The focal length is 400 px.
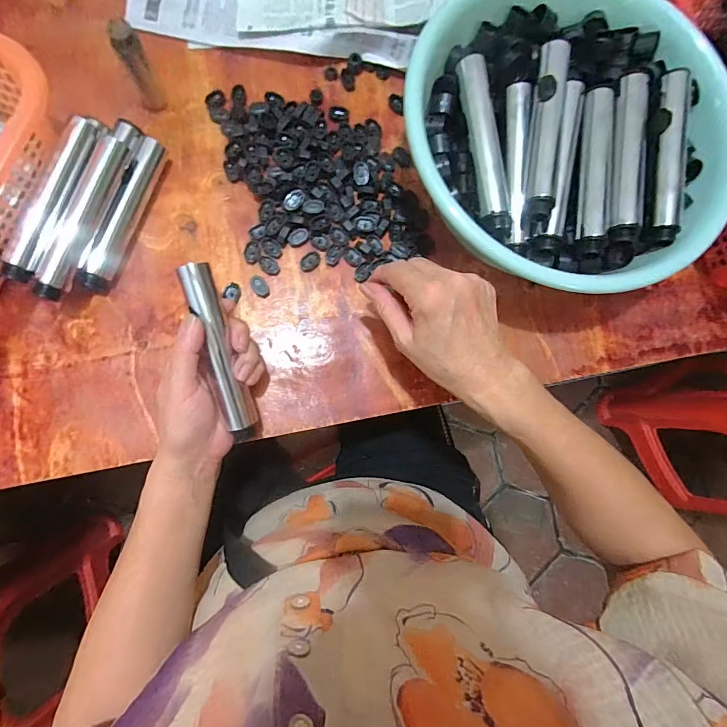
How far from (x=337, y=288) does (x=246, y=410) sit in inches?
5.87

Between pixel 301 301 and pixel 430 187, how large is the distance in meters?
0.16

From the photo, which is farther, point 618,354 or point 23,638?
point 23,638

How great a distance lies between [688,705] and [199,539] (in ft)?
1.08

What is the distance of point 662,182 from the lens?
349 mm

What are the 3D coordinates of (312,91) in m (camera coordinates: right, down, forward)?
(-0.054, -0.285, 0.417)

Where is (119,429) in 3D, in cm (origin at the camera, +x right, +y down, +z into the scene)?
(-22.1, 6.0, 36.1)

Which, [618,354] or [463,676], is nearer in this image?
[463,676]

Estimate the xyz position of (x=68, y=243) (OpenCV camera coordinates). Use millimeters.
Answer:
(-252, -103, 341)

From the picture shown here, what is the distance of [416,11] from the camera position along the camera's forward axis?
404 mm

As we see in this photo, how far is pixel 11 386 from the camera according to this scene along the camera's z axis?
0.36 meters

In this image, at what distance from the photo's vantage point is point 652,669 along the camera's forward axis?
7.26 inches

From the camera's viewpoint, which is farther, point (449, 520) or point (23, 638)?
point (23, 638)

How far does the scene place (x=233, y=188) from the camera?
0.40 metres

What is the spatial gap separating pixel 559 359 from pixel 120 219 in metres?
0.45

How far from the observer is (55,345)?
36.5 centimetres

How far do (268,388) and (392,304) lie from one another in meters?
0.15

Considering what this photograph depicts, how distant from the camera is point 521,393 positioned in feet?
0.96

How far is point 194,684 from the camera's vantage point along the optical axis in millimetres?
235

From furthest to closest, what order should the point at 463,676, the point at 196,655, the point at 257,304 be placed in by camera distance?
the point at 257,304, the point at 196,655, the point at 463,676

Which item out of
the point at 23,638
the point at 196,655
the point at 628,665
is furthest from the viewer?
the point at 23,638

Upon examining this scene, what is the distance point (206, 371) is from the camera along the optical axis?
0.34 metres

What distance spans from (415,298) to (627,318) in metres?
0.29
